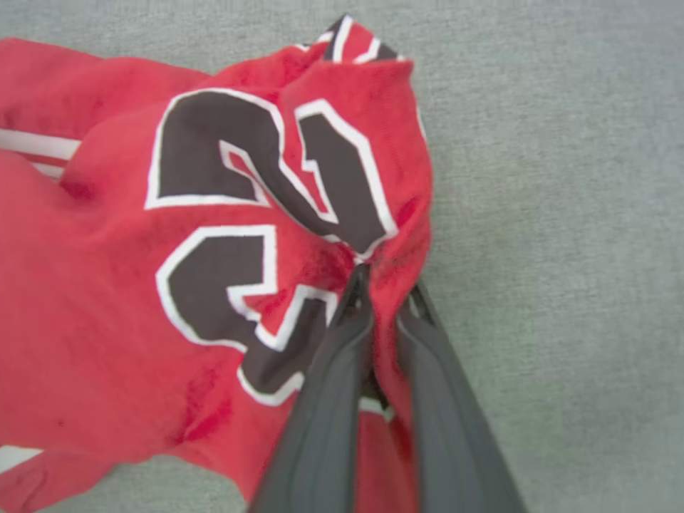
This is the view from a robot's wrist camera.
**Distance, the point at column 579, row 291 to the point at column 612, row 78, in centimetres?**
About 9.6 centimetres, straight-line.

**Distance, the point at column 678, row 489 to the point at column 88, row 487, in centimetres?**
About 25.0 centimetres, straight-line.

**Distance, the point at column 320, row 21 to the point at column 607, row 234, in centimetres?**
About 15.7 centimetres, straight-line.

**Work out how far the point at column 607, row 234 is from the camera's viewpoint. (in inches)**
The point at column 607, row 234 sits about 5.3 inches away.

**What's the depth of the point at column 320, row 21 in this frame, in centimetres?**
The camera is 15.7 centimetres from the point at column 320, row 21.

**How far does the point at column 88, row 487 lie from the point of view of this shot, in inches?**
6.1 inches, roughly.

